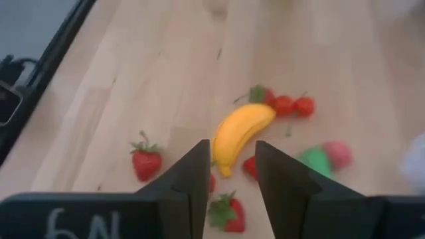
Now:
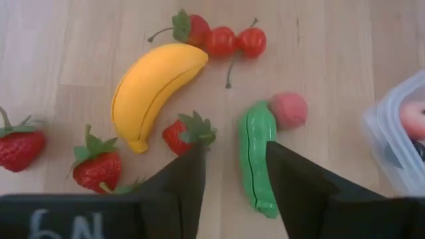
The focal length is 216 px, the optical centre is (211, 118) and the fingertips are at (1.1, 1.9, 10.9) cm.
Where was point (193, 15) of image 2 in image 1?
[265, 88]
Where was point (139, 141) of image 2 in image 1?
[228, 167]
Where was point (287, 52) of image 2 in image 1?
[331, 114]
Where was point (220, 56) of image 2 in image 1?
[283, 114]
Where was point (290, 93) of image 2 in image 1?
[336, 142]
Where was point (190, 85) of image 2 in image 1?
[261, 132]
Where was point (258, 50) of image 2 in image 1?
[310, 111]
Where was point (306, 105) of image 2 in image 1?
[351, 149]
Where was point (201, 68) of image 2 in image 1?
[271, 120]
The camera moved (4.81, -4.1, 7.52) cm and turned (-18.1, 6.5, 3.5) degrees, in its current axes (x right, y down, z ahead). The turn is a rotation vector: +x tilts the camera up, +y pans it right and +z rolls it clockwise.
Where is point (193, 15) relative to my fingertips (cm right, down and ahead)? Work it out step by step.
Match in image 1: (265, 88)
Lens distortion: small
Corrected for the turn = (265, 88) rotated by (18.1, -6.5, -3.5) degrees = (239, 11)
Parallax in x = 239 - 193 = 46 px
Pixels from centre = 239 - 211 = 28 px
Depth = (focal length * move right - pixels from centre * move ahead) / parallax = (216 * 4.81 - 28 * 7.52) / 46 = (1038.96 - 210.56) / 46 = 828.4 / 46 = 18.0 cm
Right of the camera = (x - centre x) * depth / focal length = (193 - 211) * 18.0 / 216 = -1.5 cm
Down from the camera = (y - centre y) * depth / focal length = (15 - 118) * 18.0 / 216 = -8.6 cm
From the fingertips = (right, down, depth) - fingertips = (-1.5, -8.6, 18.0) - (1.1, 1.9, 10.9) = (-2.6, -10.5, 7.1) cm
Between the fingers? no
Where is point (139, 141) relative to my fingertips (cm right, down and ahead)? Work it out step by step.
Match in image 1: (228, 167)
Lens distortion: small
Corrected for the turn = (228, 167) rotated by (18.1, -6.5, -3.5) degrees = (204, 97)
Parallax in x = 204 - 139 = 65 px
Pixels from centre = 204 - 211 = -7 px
Depth = (focal length * move right - pixels from centre * move ahead) / parallax = (216 * 4.81 - (-7) * 7.52) / 65 = (1038.96 - (-52.64)) / 65 = 1091.6 / 65 = 16.8 cm
Right of the camera = (x - centre x) * depth / focal length = (139 - 211) * 16.8 / 216 = -5.6 cm
Down from the camera = (y - centre y) * depth / focal length = (141 - 118) * 16.8 / 216 = 1.8 cm
From the fingertips = (right, down, depth) - fingertips = (-5.6, 1.8, 16.8) - (1.1, 1.9, 10.9) = (-6.7, -0.1, 5.9) cm
Between the fingers? no
